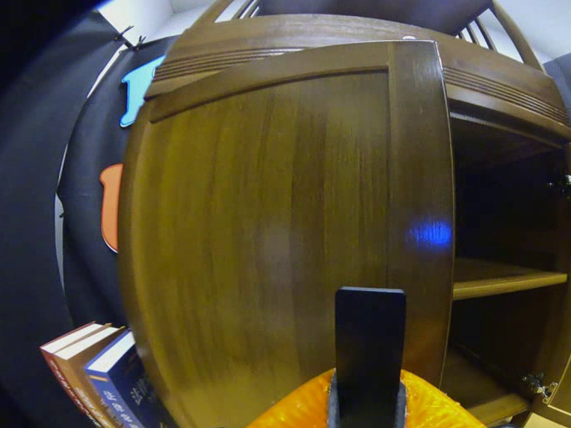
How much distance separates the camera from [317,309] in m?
0.144

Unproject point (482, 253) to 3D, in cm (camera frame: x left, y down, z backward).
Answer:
(-38.5, 7.9, -42.1)

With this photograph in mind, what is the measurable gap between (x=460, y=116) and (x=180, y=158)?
0.917 ft

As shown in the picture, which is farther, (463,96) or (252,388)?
(463,96)

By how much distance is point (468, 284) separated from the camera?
8.87 inches

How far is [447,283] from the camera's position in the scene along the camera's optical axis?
0.115 meters

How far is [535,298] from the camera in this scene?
0.836ft

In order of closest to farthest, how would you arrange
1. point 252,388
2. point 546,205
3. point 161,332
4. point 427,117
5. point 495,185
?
point 427,117 < point 252,388 < point 161,332 < point 546,205 < point 495,185

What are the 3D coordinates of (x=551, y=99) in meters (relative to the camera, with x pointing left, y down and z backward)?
(-0.358, -0.226, -0.216)

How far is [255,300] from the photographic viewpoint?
162mm

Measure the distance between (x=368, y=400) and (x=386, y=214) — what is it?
0.347 ft

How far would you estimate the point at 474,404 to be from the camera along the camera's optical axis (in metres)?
0.252

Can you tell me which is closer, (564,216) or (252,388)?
(252,388)

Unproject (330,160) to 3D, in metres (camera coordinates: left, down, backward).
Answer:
(-0.024, -0.035, -0.151)

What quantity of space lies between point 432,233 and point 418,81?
4.21 inches

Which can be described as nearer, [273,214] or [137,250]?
[273,214]

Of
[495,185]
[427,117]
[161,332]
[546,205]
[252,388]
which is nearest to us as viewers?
[427,117]

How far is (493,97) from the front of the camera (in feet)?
0.721

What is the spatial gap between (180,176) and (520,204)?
1.560 feet

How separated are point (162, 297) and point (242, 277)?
0.085 meters

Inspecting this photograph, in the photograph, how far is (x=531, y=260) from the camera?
0.912 ft

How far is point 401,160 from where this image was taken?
0.435ft

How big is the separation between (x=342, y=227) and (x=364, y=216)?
0.046 ft
